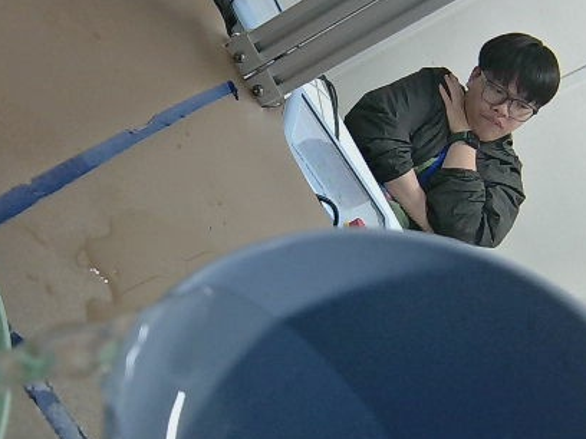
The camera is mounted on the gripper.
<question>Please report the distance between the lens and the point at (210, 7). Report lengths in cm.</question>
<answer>Around 58.5 cm.</answer>
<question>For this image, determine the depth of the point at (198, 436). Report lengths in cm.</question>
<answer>The depth is 18.6 cm.</answer>
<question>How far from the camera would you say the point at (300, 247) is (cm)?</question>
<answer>The depth is 19.3 cm.</answer>
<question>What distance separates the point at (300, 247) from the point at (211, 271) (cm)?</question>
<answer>That's roughly 2.7 cm.</answer>
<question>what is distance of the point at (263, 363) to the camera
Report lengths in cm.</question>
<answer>19.8 cm.</answer>
